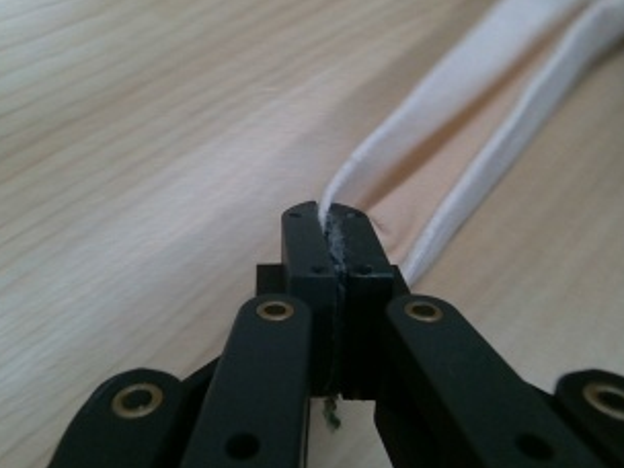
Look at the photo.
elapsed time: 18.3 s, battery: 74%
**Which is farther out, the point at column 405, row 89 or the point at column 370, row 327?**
the point at column 405, row 89

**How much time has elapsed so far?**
The elapsed time is 18.3 seconds.

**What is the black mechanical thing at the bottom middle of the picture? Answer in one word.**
Gripper

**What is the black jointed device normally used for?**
Grasping and holding objects

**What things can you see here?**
A black gripper is holding a pale piece of cloth-like material above a light wood-grain surface.

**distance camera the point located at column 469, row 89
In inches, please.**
6.4 inches

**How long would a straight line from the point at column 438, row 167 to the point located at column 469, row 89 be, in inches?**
1.5 inches

